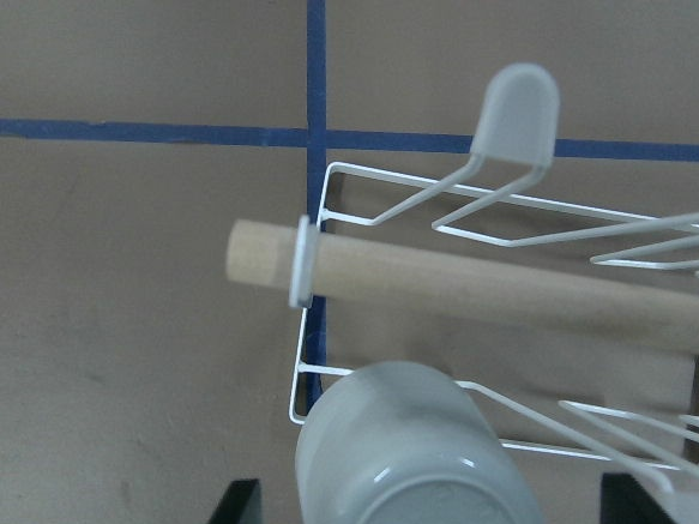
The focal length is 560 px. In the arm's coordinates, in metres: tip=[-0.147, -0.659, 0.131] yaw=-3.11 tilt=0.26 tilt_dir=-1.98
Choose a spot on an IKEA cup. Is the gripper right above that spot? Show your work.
IKEA cup: pixel (413, 487)
Spot straight below the gripper: (427, 488)
Offset right in the picture ≈ -0.009 m
Offset up in the picture ≈ 0.007 m
Picture right, in the arm's axes = (cos(yaw), sin(yaw)) = (cos(-3.11), sin(-3.11)) = (-1.000, -0.032)
Picture up, in the arm's axes = (-sin(yaw), cos(yaw)) = (0.032, -1.000)
Move = offset right · picture right + offset up · picture up = -0.009 · (-1.000, -0.032) + 0.007 · (0.032, -1.000) = (0.009, -0.007) m
Target = tip + move = (-0.147, -0.659) + (0.009, -0.007) = (-0.138, -0.666) m
Distance to move = √(0.009² + (-0.007)²) = 0.011 m
Lined up (within 0.02 m)? 0.011 < 0.02, so yes
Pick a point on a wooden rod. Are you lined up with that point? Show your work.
Wooden rod: pixel (505, 288)
Spot straight below the gripper: (427, 488)
Offset right in the picture ≈ 0.010 m
Offset up in the picture ≈ 0.052 m
Picture right, in the arm's axes = (cos(yaw), sin(yaw)) = (cos(-3.11), sin(-3.11)) = (-1.000, -0.032)
Picture up, in the arm's axes = (-sin(yaw), cos(yaw)) = (0.032, -1.000)
Move = offset right · picture right + offset up · picture up = 0.010 · (-1.000, -0.032) + 0.052 · (0.032, -1.000) = (-0.008, -0.052) m
Target = tip + move = (-0.147, -0.659) + (-0.008, -0.052) = (-0.155, -0.711) m
Distance to move = √((-0.008)² + (-0.052)²) = 0.053 m
Lined up (within 0.02 m)? 0.053 ≥ 0.02, so no
